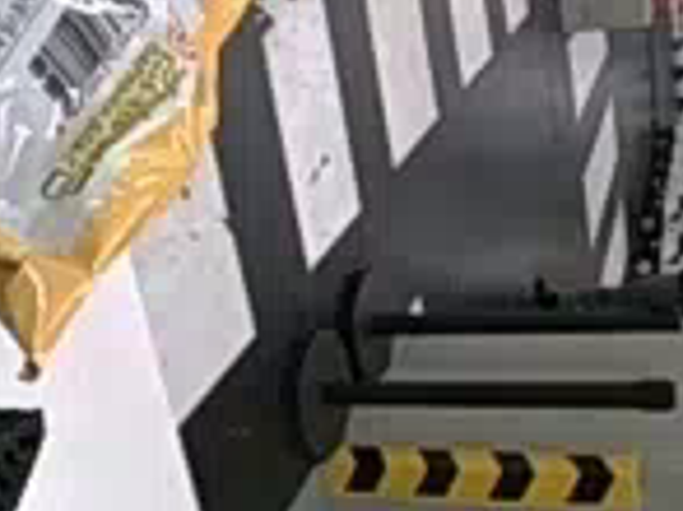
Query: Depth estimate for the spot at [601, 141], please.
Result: 26 ft
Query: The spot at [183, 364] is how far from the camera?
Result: 7 ft
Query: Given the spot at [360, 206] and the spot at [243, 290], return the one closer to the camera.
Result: the spot at [243, 290]
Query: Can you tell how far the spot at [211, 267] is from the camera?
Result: 7 ft
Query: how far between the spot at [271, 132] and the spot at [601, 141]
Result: 19 ft
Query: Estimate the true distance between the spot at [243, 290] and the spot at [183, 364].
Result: 1 ft
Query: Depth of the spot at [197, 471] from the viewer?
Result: 7 ft
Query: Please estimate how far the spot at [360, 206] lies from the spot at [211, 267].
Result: 3 ft
